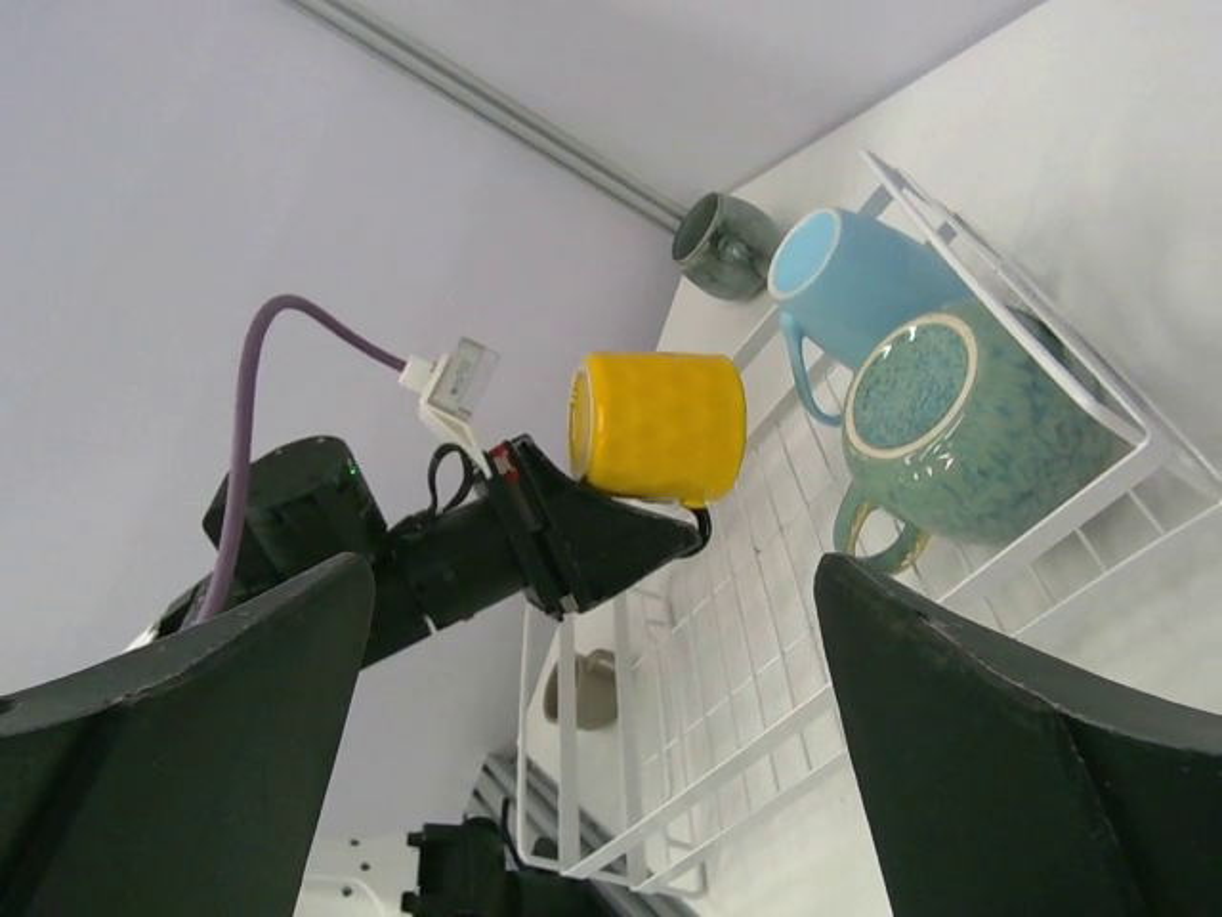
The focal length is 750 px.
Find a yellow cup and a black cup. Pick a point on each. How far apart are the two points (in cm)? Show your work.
Yellow cup: pixel (655, 419), depth: about 40.0 cm
Black cup: pixel (722, 247), depth: about 71.2 cm
Gap across the image: about 20.1 cm
Depth gap = 71.2 - 40.0 = 31.2 cm
Total distance = sqrt(gap across the image^2 + depth gap^2) = sqrt(20.1^2 + 31.2^2) = 37.1 cm
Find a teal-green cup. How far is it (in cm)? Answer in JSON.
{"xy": [965, 444], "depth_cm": 29.8}
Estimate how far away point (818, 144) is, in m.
0.78
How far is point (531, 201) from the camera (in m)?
0.94
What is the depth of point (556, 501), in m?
0.40
